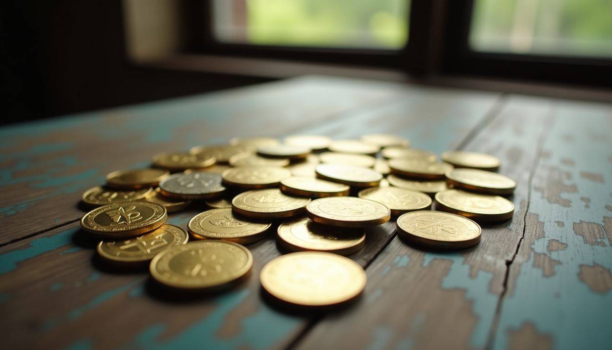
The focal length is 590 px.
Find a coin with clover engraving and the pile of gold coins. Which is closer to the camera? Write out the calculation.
Coin with clover engraving: at (202, 265), depth ≈ 14.2 cm
Pile of gold coins: at (295, 208), depth ≈ 17.7 cm
Depths: 14.2 < 17.7
Closer: coin with clover engraving
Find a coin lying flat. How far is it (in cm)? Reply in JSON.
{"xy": [313, 278], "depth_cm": 14.0}
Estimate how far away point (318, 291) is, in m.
0.134
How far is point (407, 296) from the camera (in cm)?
13.7
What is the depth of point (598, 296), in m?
0.139
